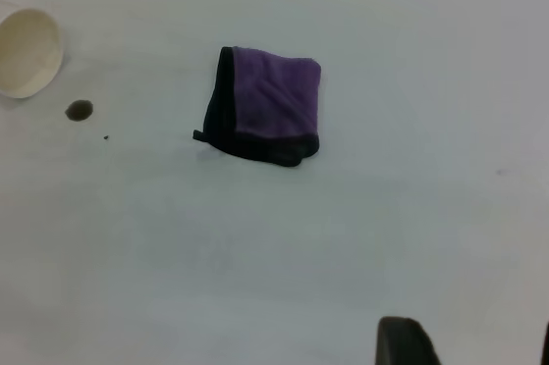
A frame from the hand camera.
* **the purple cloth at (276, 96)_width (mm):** 84
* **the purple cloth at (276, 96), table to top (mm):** 20
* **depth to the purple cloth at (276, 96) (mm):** 589
